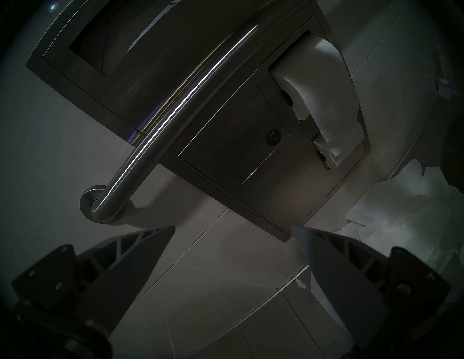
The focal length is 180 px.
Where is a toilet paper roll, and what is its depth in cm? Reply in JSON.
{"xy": [311, 73], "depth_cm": 28.4}
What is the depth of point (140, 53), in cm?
22.3
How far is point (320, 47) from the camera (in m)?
0.275
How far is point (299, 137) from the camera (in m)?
0.402
